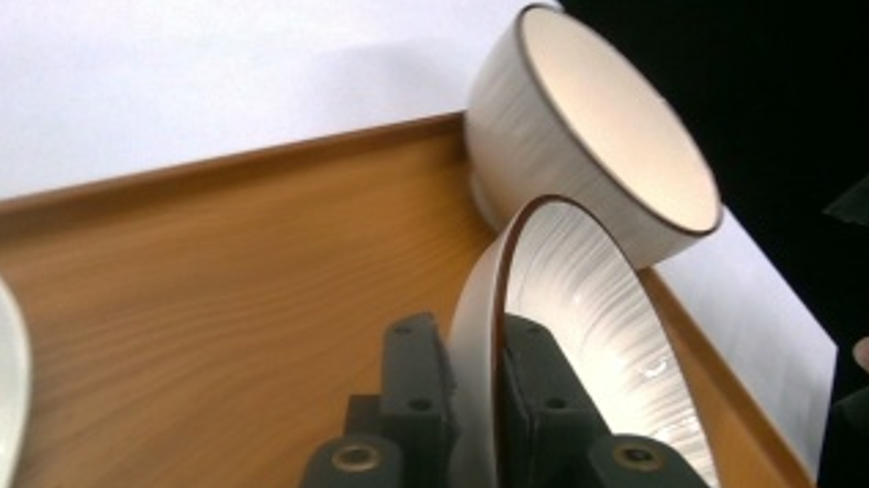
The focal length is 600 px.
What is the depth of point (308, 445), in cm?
15.6
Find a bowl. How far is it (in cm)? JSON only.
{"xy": [557, 72], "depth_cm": 25.8}
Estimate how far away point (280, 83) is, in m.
0.23
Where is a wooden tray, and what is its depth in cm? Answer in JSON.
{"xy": [215, 278], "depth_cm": 16.3}
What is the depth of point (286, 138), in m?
0.21
